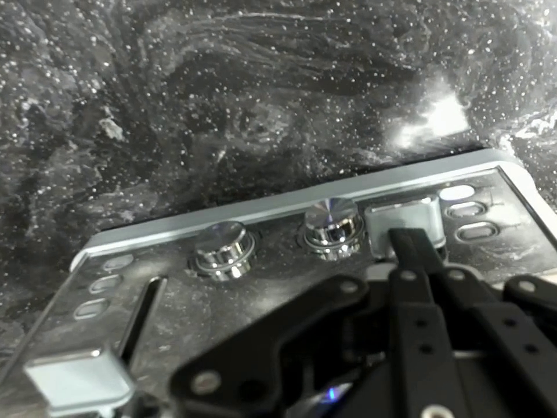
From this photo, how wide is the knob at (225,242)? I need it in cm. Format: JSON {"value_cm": 2.8}
